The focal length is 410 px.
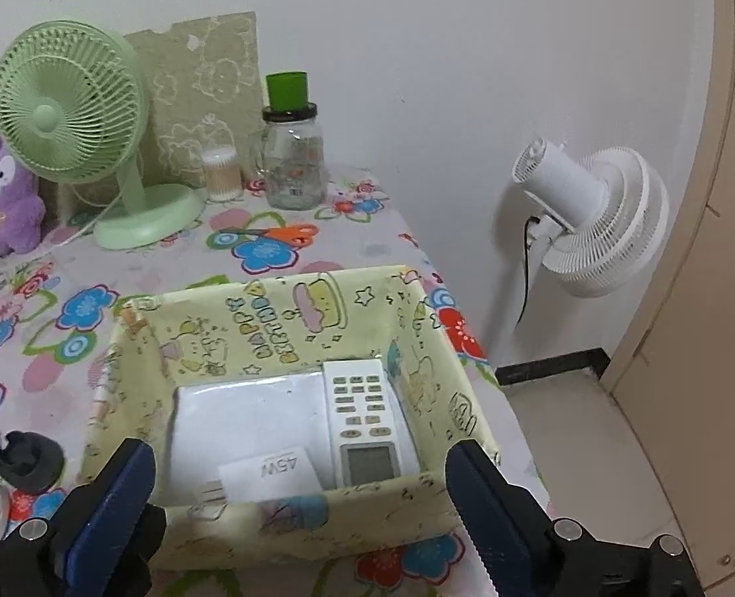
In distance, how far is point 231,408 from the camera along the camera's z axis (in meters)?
0.279

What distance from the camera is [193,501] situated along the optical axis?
22.0 cm

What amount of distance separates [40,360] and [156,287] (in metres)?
0.153

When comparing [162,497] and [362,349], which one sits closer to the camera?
[162,497]

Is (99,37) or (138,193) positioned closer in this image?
(99,37)

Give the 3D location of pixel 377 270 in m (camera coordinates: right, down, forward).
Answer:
(0.007, -0.019, 0.270)

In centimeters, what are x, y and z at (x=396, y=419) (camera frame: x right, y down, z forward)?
(2.1, 8.1, 26.8)

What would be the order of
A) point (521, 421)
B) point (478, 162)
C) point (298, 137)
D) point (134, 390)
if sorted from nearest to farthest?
point (134, 390), point (298, 137), point (478, 162), point (521, 421)

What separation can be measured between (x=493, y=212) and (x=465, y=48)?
1.093ft

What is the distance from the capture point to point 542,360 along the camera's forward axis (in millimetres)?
1224

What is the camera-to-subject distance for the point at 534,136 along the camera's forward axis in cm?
70.3

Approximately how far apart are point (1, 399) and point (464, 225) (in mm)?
798

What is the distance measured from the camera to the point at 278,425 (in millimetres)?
274

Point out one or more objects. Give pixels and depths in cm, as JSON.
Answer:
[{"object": "cotton-swab tub", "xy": [223, 175], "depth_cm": 54.9}, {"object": "purple plush rabbit", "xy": [8, 199], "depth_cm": 42.9}, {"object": "green cap", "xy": [287, 92], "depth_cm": 45.0}, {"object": "green desk fan", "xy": [71, 112], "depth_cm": 31.3}, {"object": "flat white packet", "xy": [250, 417], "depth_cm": 27.5}]

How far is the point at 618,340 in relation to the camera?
3.982 ft

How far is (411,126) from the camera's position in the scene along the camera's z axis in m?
0.650

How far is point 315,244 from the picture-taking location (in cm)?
47.5

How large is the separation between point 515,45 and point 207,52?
0.509 metres
